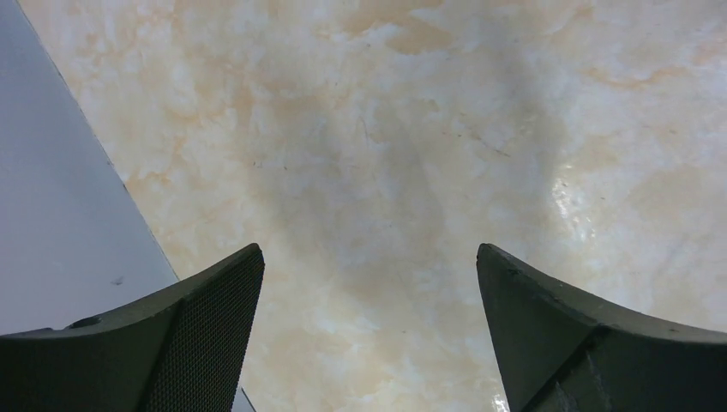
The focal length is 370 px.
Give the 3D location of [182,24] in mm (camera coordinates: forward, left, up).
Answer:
(199, 102, 99)

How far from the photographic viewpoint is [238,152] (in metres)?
0.212

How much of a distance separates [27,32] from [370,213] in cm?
24.8

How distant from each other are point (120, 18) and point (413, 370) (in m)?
0.266

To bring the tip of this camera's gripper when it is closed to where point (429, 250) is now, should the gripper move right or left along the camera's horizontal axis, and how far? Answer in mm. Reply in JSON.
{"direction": "right", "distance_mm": 31}

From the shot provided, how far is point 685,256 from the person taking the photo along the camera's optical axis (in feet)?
0.517

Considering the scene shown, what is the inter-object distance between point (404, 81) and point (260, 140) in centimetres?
8.6

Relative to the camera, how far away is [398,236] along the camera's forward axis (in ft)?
0.643

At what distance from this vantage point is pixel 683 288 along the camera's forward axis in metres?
0.161

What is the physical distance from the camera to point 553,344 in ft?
0.290

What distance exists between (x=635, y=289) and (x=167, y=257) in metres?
0.275

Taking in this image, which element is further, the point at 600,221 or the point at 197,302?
the point at 600,221

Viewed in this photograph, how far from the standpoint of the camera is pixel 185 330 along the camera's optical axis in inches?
3.36

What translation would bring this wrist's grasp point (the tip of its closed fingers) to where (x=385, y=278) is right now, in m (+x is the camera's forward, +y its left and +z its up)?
(0.057, -0.009, -0.021)

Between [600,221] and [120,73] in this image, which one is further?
[120,73]

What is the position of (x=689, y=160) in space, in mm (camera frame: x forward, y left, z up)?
(147, -129, 18)

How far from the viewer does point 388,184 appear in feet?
0.621

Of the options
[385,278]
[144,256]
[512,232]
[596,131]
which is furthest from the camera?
[144,256]

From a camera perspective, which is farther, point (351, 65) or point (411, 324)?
point (411, 324)

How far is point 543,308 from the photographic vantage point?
0.094 meters

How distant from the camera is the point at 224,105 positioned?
0.206 metres

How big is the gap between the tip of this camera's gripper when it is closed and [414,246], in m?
0.051

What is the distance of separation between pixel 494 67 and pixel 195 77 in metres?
0.159

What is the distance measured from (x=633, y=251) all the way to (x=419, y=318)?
0.355ft

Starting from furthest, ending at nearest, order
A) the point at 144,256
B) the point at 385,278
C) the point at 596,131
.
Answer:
the point at 144,256 > the point at 385,278 > the point at 596,131

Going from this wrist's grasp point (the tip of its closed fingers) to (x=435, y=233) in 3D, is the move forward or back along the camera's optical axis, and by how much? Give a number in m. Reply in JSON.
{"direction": "forward", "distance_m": 0.040}

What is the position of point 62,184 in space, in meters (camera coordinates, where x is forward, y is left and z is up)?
(0.244, 0.205, 0.014)
